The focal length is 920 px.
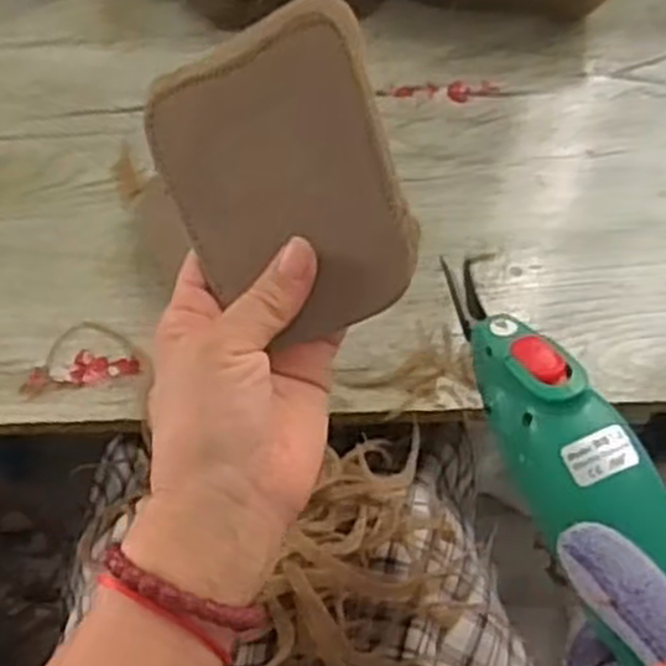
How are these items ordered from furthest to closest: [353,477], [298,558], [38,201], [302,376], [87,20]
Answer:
[87,20] > [38,201] > [353,477] > [298,558] > [302,376]

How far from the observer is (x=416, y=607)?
1.463ft

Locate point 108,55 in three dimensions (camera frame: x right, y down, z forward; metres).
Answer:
(-0.145, -0.177, 0.596)

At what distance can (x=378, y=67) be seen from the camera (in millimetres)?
611

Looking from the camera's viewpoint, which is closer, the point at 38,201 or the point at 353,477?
the point at 353,477

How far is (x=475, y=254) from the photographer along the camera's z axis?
1.790 feet

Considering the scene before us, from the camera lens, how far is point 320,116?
0.36 metres

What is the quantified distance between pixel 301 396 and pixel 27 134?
0.30 m

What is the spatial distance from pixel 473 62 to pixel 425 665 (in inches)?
15.12

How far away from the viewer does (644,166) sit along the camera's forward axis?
57.7cm

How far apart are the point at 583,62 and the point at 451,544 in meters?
0.32

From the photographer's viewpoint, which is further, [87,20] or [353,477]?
[87,20]

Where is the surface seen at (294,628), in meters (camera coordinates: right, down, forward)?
(-0.019, 0.140, 0.425)

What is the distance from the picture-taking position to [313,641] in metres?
0.42

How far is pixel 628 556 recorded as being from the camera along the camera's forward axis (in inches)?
11.94

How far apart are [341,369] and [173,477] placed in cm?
19.4

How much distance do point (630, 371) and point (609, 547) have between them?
22.7cm

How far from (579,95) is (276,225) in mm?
307

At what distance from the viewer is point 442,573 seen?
46.7 centimetres

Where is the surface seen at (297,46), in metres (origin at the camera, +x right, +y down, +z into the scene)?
(-0.015, -0.109, 0.364)

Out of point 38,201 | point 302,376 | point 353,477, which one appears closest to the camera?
point 302,376

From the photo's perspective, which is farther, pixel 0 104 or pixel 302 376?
pixel 0 104

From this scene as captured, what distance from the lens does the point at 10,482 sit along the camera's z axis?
36.21 inches
